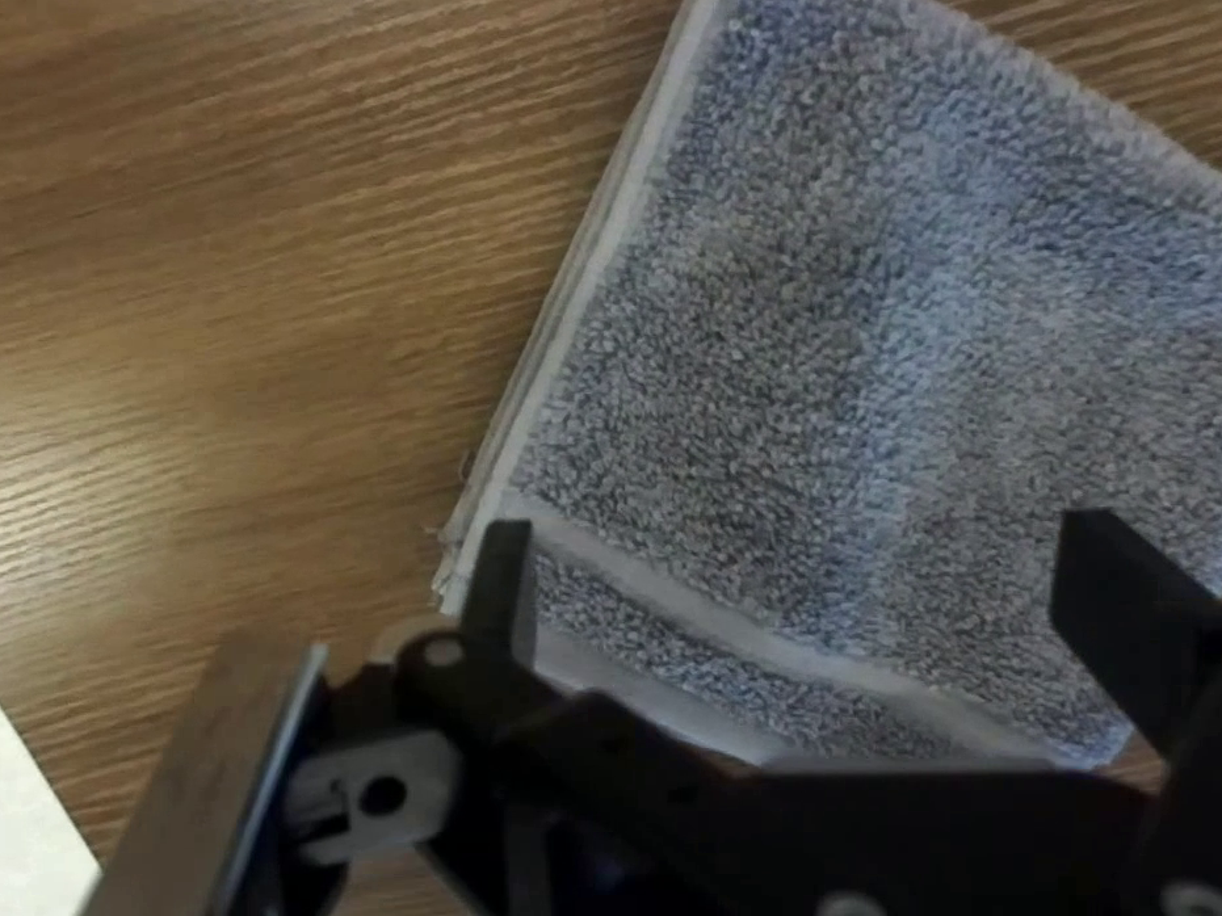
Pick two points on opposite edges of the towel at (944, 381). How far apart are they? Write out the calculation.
True size ≈ 15.0 cm
Endpoints: (744, 754), (1098, 95)
Size in the image = √((1098 − 744)² + (754 − 95)²) = 748 px
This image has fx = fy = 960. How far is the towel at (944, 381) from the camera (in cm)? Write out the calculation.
Depth = focal length × true size ÷ size in the image = 960 × 15.0 ÷ 748 = 19.3 cm
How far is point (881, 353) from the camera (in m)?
0.190
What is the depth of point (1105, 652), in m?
0.145
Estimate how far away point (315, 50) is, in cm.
20.0
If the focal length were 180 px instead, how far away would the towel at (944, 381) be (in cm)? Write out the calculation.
Depth = focal length × true size ÷ size in the image = 180 × 15.0 ÷ 748 = 3.6 cm
